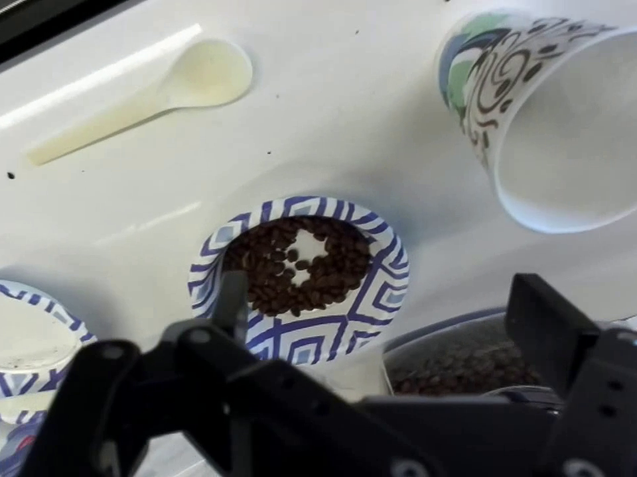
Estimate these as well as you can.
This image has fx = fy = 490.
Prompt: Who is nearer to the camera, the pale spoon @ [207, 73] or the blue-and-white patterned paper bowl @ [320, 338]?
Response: pale spoon

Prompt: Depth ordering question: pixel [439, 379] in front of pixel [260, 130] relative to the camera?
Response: no

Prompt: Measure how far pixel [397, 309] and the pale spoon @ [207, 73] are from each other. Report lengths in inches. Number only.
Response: 8.0

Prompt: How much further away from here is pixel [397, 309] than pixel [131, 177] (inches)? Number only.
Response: 1.9

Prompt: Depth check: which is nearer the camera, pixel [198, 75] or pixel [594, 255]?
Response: pixel [198, 75]

